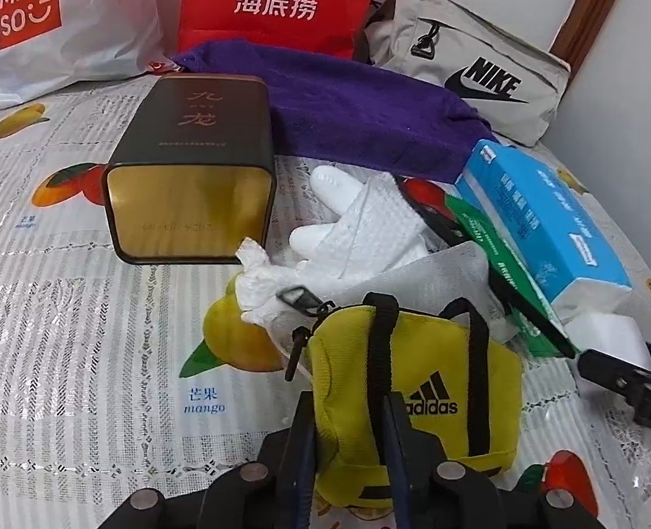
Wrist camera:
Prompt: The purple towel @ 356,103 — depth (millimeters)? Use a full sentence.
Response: In camera coordinates, the purple towel @ 356,103 has a depth of 384 millimeters.

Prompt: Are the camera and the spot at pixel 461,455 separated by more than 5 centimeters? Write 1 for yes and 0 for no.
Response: 1

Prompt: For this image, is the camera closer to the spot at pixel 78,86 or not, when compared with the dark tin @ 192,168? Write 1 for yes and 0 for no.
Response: 0

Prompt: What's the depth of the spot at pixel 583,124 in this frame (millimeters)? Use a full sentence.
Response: The distance between the lens and the spot at pixel 583,124 is 583 millimeters.

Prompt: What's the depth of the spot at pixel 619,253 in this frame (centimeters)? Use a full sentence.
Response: Relative to the camera, the spot at pixel 619,253 sits at a depth of 35.9 centimeters.

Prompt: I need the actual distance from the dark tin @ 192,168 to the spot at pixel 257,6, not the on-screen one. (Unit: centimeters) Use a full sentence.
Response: The distance separating the dark tin @ 192,168 and the spot at pixel 257,6 is roughly 34.0 centimeters.

